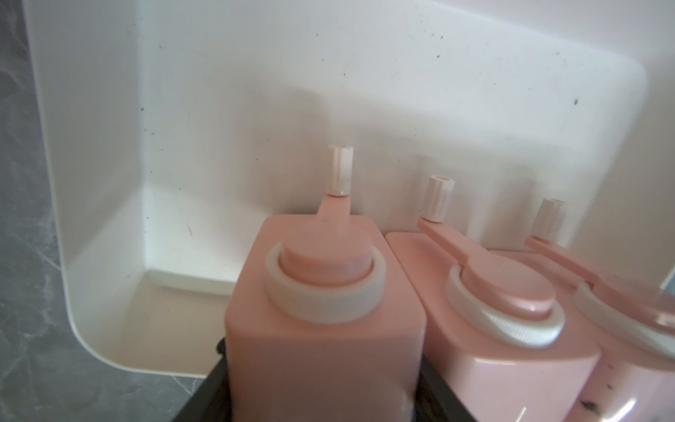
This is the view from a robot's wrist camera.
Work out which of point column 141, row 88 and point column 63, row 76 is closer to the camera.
point column 63, row 76
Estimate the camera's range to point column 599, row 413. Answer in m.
0.10
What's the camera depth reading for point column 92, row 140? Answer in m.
0.10
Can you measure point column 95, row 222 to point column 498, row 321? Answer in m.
0.16
